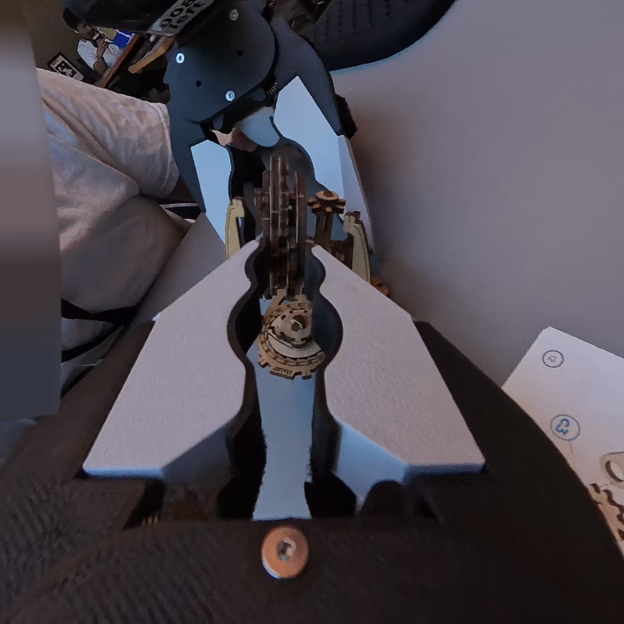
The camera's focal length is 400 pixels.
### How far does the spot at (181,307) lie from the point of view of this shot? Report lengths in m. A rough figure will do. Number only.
0.10

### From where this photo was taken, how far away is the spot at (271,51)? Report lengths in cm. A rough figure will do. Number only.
20

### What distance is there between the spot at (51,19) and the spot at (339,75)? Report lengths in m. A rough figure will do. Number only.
4.99

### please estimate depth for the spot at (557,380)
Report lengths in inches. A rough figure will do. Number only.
6

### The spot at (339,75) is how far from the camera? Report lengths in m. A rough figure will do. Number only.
0.35

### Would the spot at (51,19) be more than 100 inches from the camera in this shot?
yep

